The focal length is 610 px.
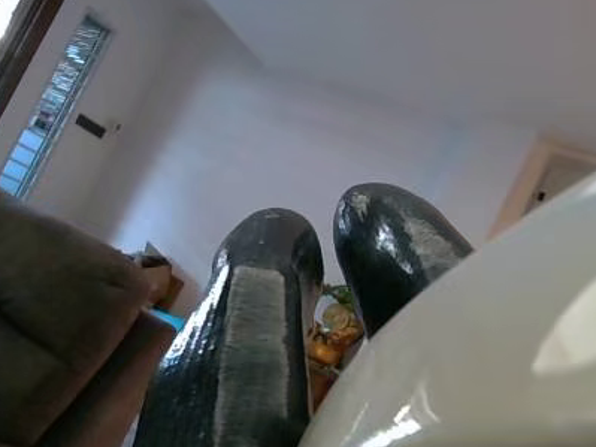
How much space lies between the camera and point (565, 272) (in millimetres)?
64

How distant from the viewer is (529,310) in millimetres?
63

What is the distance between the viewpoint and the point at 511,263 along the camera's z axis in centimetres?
7.1

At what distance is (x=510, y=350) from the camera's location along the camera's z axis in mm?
62
